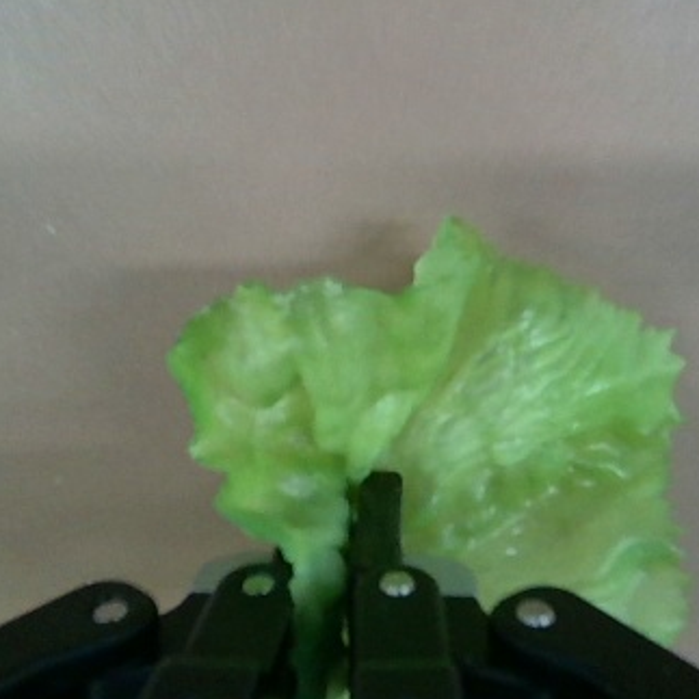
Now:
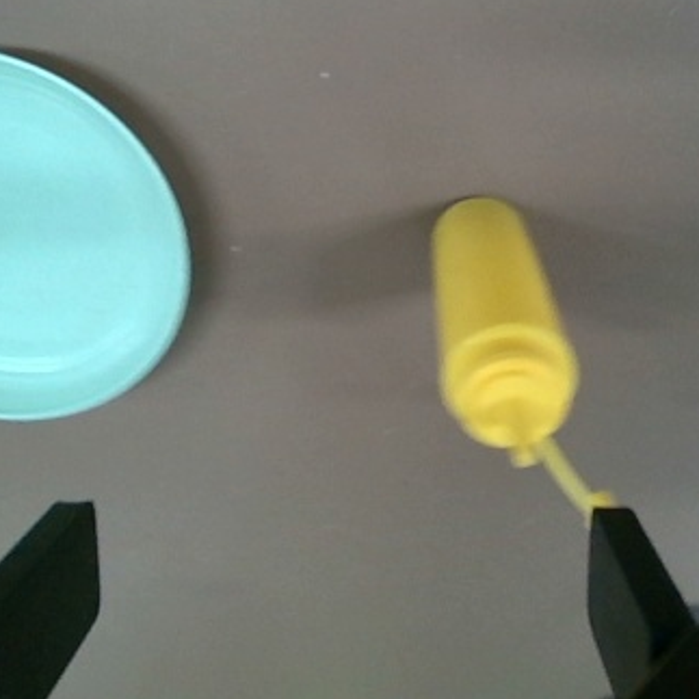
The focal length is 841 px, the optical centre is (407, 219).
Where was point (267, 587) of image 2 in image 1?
out of view
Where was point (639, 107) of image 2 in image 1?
[17, 435]
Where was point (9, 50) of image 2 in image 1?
out of view
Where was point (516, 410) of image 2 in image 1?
out of view
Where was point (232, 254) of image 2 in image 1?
out of view
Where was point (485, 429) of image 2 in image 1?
out of view
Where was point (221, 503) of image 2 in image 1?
out of view
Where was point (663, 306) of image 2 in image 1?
out of view
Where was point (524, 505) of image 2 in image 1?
out of view
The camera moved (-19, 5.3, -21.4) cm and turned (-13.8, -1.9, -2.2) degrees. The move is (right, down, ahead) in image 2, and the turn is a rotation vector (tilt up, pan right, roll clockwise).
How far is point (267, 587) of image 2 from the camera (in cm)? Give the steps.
In image 1: out of view, so can't triangulate
Estimated depth: about 52.5 cm
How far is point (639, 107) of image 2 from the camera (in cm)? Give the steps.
In image 1: (17, 435)
Lens distortion: small
Without the rotation = (17, 435) rotated by (13.8, 1.9, 2.2) degrees = (57, 213)
Shift in x = 57 - 639 = -582 px
Pixels from centre = 57 - 407 = -350 px
Depth = (focal length * move right - pixels from centre * move ahead) / shift = (841 * (-19) - (-350) * (-21.4)) / (-582) = (-15979 - 7490) / (-582) = -23469 / (-582) = 40.3 cm
